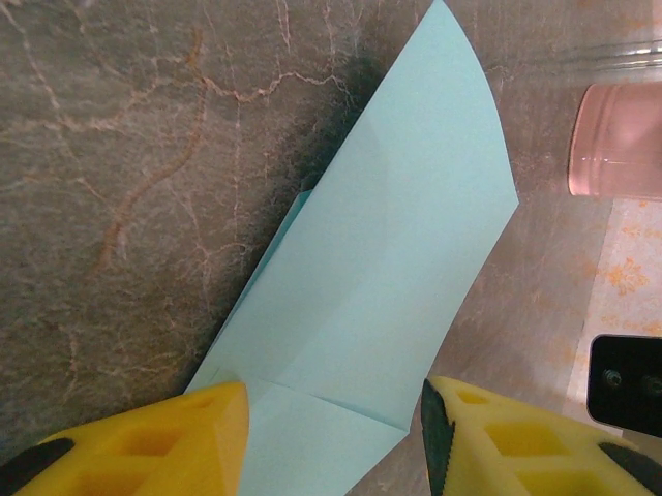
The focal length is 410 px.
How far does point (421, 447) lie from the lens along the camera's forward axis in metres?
0.199

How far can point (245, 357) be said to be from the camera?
95 millimetres

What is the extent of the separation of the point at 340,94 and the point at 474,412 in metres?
0.081

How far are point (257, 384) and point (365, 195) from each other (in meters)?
0.056

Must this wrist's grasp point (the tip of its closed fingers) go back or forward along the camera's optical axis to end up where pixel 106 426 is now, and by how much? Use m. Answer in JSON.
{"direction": "back", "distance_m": 0.024}

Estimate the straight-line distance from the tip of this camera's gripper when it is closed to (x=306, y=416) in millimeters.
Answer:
23

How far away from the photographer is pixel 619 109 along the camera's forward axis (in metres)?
0.297

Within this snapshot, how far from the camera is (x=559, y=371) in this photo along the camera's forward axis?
1.641 ft

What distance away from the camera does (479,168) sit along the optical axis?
137mm

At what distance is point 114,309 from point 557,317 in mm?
444

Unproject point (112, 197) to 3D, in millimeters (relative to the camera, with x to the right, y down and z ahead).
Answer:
(-36, -9, 69)

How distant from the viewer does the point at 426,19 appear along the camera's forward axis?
0.334 feet

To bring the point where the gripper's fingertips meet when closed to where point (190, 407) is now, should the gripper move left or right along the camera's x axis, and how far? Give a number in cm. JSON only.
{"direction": "left", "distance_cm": 2.7}

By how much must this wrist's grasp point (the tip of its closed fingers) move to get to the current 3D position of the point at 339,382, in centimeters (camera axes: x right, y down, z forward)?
(0.3, 0.5, 2.6)

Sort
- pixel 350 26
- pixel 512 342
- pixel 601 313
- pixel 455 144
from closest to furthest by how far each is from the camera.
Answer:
pixel 350 26, pixel 455 144, pixel 512 342, pixel 601 313

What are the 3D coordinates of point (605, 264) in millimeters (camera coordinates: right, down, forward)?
(443, 24, 638)

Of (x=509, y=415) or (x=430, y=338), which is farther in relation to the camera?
(x=430, y=338)

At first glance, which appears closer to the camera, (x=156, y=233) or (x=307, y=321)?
(x=156, y=233)

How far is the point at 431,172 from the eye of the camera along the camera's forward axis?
0.123 meters

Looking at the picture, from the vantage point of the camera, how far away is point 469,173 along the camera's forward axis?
5.30 inches

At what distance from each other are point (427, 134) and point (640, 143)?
263 millimetres

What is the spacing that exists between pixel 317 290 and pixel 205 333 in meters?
0.030

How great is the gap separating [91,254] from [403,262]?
0.288 ft

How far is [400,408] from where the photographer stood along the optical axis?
144 millimetres

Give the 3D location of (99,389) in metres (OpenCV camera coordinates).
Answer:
(-0.041, 0.026, 0.073)

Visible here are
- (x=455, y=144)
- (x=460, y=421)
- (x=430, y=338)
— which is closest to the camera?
(x=460, y=421)

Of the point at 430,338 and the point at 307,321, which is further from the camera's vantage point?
the point at 430,338
